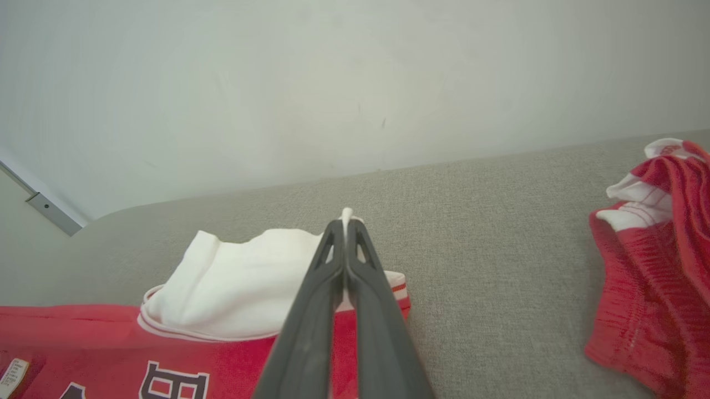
Question: Am I right that the point at x=465, y=195 is closer to the camera than the point at x=83, y=139, or not?
Answer: yes

Question: For this image, determine the depth of the point at x=61, y=133. In millimetres, please. Number only.
Answer: 633

Question: Does the point at x=595, y=14 lie farther from the camera than the point at x=475, y=288?
Answer: yes

Question: Is the separation between the point at x=593, y=167 and the camera under 100 millimetres?
Answer: no

